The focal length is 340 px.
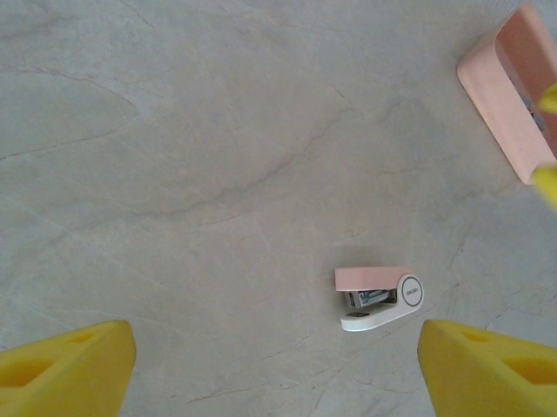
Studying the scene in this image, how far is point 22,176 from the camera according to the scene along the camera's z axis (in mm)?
167

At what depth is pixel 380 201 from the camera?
28.0 cm

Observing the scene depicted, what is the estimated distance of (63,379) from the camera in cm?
6.4

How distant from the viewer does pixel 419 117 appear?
32.2cm

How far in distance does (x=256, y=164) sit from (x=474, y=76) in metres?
0.28

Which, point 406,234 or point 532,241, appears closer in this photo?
point 406,234

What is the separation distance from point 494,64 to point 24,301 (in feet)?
1.39

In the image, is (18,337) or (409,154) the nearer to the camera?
(18,337)

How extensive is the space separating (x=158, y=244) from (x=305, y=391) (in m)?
0.13

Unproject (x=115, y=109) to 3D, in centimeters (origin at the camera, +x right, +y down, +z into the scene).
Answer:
(-9.0, -5.7, 19.3)

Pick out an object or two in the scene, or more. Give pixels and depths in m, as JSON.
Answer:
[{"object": "small pink-and-white plastic stapler", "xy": [379, 298], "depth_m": 0.237}, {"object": "pale marbled table", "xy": [175, 130], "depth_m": 0.207}, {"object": "pale pink rectangular tray", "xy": [509, 96], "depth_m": 0.343}]

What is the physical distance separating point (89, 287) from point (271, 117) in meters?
0.16

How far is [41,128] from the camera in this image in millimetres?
174

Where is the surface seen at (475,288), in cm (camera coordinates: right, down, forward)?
(19.1, 7.5, 32.1)

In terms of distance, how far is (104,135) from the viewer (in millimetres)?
188

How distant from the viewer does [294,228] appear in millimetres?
236

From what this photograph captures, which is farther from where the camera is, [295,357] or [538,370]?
[295,357]

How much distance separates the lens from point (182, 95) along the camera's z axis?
21.3 cm
